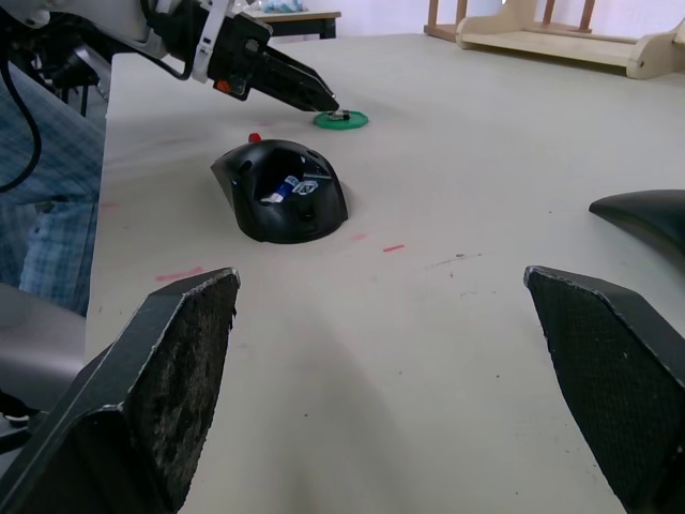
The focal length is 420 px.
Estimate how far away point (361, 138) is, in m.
0.351
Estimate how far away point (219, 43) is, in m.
0.316
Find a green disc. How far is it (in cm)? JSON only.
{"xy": [358, 120], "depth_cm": 37.6}
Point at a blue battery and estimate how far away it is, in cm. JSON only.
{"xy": [284, 190], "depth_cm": 22.0}
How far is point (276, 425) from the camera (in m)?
0.133
